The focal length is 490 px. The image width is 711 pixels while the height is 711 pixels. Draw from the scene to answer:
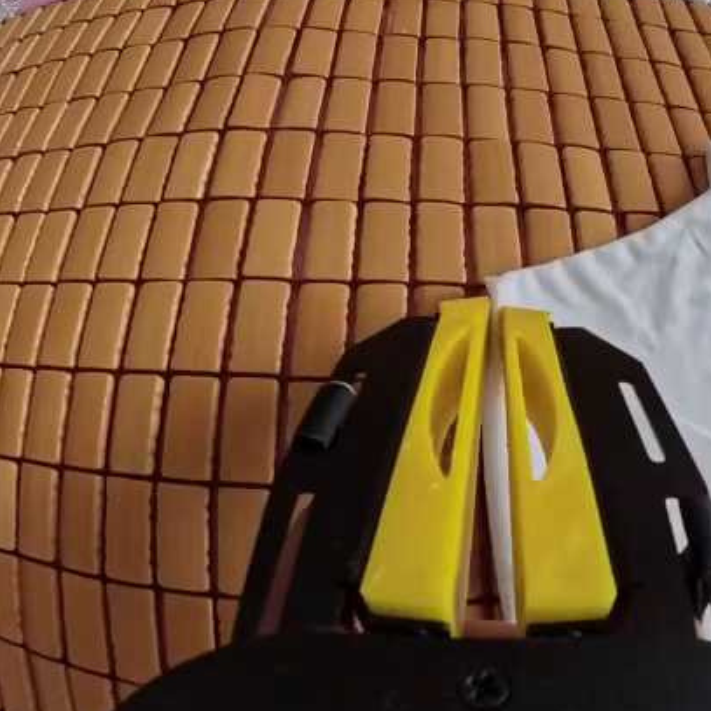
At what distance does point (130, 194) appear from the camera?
249mm

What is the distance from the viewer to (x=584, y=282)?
0.203m

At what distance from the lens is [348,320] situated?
21.5 cm

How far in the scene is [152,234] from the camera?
0.238 m

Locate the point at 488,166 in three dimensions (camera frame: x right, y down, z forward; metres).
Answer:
(0.065, -0.096, 0.231)

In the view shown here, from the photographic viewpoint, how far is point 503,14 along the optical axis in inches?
10.56

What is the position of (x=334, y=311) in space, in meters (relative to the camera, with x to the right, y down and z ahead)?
(-0.009, -0.019, 0.215)

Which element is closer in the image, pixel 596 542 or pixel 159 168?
pixel 596 542

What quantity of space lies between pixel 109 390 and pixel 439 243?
6.54 inches

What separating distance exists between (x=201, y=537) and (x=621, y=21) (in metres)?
0.398

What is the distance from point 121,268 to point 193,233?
4.0 centimetres

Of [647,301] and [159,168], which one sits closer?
[647,301]

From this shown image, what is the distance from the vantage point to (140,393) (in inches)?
8.46

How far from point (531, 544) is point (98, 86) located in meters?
0.359

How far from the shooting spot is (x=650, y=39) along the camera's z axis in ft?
0.827

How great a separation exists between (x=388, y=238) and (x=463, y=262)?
0.121ft

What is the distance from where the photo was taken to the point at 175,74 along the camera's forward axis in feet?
0.906

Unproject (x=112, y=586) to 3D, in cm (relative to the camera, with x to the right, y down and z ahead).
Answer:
(-10.9, 9.8, 19.4)

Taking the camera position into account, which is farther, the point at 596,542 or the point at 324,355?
the point at 324,355

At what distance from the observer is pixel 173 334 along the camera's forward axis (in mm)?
223

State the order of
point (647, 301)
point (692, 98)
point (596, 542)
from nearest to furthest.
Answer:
point (596, 542) → point (647, 301) → point (692, 98)

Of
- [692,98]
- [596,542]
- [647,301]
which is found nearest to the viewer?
[596,542]

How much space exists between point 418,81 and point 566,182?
10.8cm
